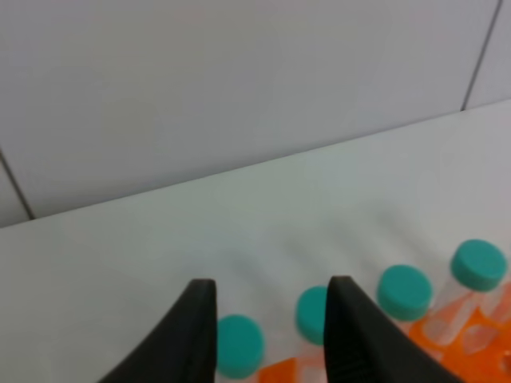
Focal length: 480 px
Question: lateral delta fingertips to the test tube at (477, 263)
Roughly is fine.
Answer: 9 centimeters to the right

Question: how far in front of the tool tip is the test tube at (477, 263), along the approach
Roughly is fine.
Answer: about 8 centimeters

